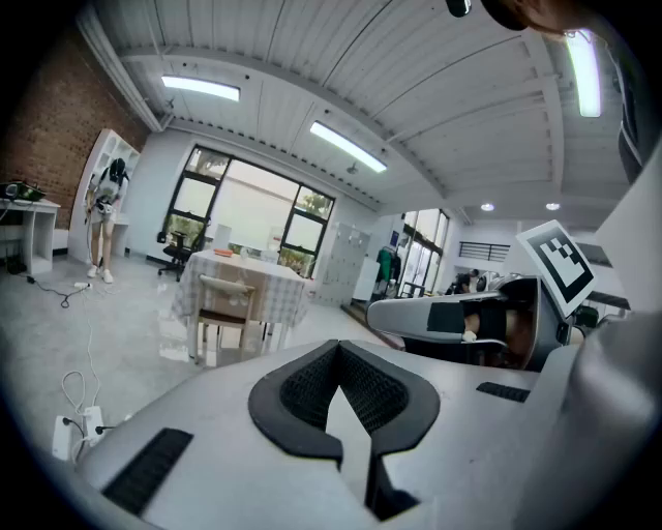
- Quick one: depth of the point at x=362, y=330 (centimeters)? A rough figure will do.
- 249 centimeters
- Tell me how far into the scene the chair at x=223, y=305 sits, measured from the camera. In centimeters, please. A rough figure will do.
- 90 centimeters
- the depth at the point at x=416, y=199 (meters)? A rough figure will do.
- 3.06 meters
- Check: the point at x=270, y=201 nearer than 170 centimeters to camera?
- No
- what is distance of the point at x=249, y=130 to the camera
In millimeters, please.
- 2221 millimeters
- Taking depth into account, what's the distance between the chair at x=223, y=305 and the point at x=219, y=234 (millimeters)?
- 657 millimeters
